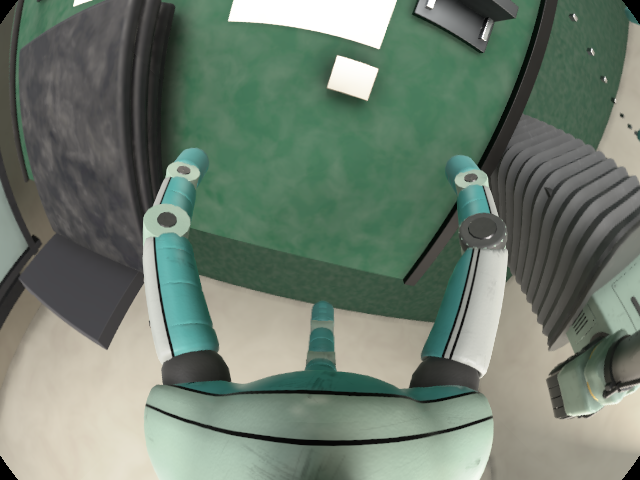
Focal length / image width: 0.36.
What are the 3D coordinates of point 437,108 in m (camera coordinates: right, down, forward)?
(0.178, -0.199, 0.281)

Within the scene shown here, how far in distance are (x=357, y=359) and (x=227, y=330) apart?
96.1 cm

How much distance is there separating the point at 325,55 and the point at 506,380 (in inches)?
90.76

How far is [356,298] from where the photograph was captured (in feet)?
5.797

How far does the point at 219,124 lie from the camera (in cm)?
31.6

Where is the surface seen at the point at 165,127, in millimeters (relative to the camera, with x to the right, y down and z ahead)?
(-272, -198, 313)

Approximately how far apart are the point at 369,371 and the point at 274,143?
166.2 centimetres

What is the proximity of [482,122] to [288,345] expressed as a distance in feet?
5.296

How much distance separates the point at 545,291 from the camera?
35.7 cm

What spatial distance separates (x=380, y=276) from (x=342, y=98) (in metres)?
1.439

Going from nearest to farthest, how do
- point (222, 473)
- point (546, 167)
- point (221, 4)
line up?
point (222, 473) → point (221, 4) → point (546, 167)

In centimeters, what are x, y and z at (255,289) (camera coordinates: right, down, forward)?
(-51.1, 39.2, 176.8)

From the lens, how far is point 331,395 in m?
0.025

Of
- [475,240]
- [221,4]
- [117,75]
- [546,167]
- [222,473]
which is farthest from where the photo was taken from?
[546,167]

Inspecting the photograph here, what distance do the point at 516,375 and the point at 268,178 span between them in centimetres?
218.3

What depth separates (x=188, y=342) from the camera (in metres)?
0.046

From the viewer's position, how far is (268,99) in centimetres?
29.3

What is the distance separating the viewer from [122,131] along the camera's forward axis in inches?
7.28

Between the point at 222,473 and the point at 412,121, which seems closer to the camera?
the point at 222,473

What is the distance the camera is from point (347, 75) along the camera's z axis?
235 millimetres

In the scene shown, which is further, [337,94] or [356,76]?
[337,94]

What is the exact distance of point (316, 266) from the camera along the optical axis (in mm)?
1560

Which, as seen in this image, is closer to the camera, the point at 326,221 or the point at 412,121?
the point at 412,121
